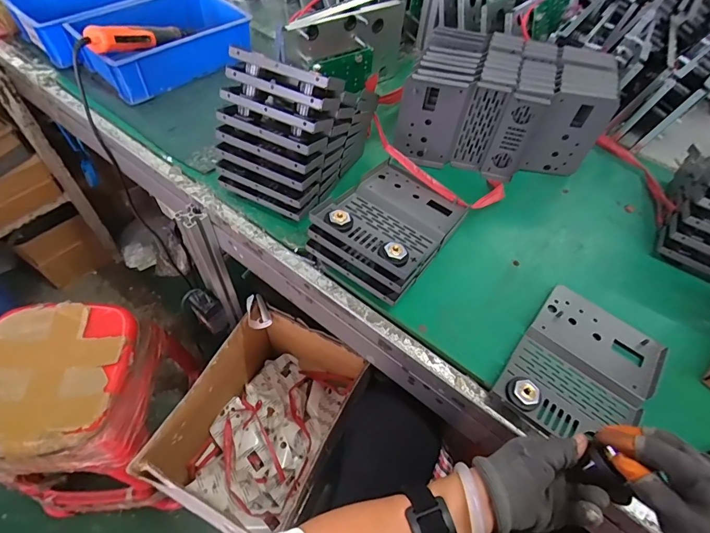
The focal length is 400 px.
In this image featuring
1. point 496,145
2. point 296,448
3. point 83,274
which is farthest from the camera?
point 83,274

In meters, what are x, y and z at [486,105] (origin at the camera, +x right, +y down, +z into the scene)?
(0.204, -0.250, 0.614)

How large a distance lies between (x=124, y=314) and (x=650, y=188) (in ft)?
3.345

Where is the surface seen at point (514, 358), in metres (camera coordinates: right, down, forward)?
(0.202, 0.116, 0.503)

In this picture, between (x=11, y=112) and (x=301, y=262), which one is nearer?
(x=301, y=262)

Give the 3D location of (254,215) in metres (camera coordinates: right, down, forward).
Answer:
(-0.155, -0.078, 0.610)

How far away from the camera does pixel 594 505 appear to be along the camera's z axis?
331 millimetres

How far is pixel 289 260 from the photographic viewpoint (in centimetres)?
57.2

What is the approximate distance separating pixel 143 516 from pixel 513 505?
100.2cm

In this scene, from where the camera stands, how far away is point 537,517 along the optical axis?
1.149 feet

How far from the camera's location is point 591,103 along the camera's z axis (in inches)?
23.20

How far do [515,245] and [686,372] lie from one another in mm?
269

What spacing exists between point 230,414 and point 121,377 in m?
0.273

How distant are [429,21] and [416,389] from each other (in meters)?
0.765

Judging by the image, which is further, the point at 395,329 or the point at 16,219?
the point at 16,219

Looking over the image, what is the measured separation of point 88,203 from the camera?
120.0 centimetres

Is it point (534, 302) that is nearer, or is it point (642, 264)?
point (534, 302)

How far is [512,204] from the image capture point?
2.167 ft

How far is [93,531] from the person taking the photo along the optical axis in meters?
0.948

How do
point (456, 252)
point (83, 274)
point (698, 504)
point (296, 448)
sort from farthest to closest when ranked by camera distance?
1. point (83, 274)
2. point (296, 448)
3. point (456, 252)
4. point (698, 504)

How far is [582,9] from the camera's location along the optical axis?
75.1cm

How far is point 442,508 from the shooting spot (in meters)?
0.341

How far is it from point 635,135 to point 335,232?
63.9cm
